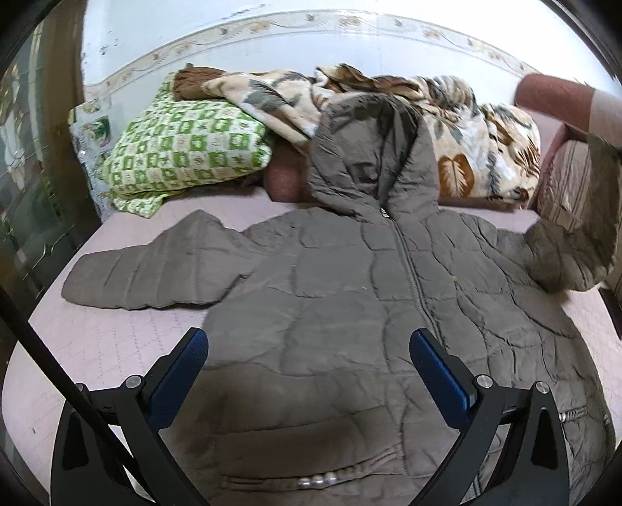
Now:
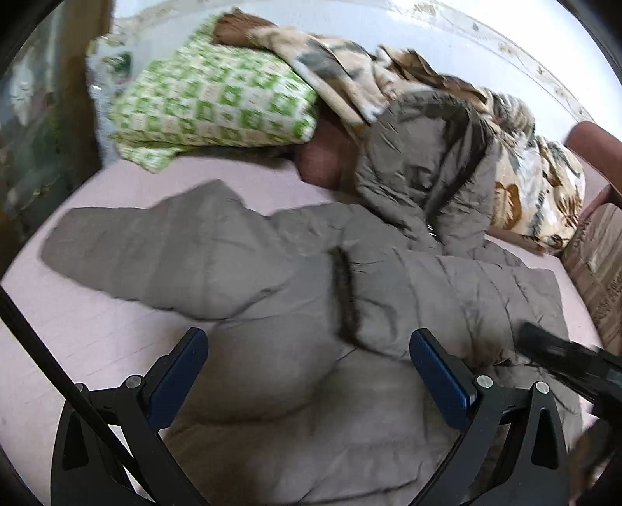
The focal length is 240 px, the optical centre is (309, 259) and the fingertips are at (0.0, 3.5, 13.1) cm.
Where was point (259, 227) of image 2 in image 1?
[234, 237]
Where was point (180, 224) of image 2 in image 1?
[174, 246]
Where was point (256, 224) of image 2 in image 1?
[232, 235]
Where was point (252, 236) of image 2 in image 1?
[229, 242]
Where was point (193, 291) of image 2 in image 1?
[189, 286]
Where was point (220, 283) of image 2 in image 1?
[207, 275]
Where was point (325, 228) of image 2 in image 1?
[288, 229]
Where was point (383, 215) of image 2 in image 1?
[337, 209]
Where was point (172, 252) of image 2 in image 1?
[171, 265]
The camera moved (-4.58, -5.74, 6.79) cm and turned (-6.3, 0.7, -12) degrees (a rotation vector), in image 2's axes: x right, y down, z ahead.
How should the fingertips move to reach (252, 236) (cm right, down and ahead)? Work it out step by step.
Same point in image 1: (229, 242)
Lens distortion: small
Without the rotation = (229, 242) rotated by (6.3, -0.7, 12) degrees = (232, 198)
Parallax in y = 198 - 236 = -38 px
Pixels from centre = 198 - 259 = -61 px
Depth = (focal length * move down - pixels from centre * move ahead) / parallax = (240 * (-5.74) - (-61) * 6.79) / (-38) = (-1377.6 - (-414.19)) / (-38) = -963.41 / (-38) = 25.4 cm
Right of the camera: about -6.2 cm
Down from the camera: about -2.5 cm
From the fingertips = (right, down, depth) - fingertips = (-6.2, -2.5, 25.4) - (0.0, 3.5, 13.1) = (-6.2, -6.0, 12.3) cm
Would closing now pinch that exact spot? no
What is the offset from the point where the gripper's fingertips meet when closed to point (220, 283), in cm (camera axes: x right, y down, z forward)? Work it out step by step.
Same point in image 1: (207, 275)
Lens distortion: small
Without the rotation = (207, 275) rotated by (6.3, -0.7, 12) degrees = (205, 227)
Parallax in y = 227 - 283 = -56 px
Pixels from centre = 227 - 259 = -32 px
Depth = (focal length * move down - pixels from centre * move ahead) / parallax = (240 * (-5.74) - (-32) * 6.79) / (-56) = (-1377.6 - (-217.28)) / (-56) = -1160.32 / (-56) = 20.7 cm
Right of the camera: about -8.1 cm
Down from the camera: about 2.1 cm
From the fingertips = (right, down, depth) - fingertips = (-8.1, 2.1, 20.7) - (0.0, 3.5, 13.1) = (-8.1, -1.4, 7.6) cm
Would closing now pinch that exact spot? no
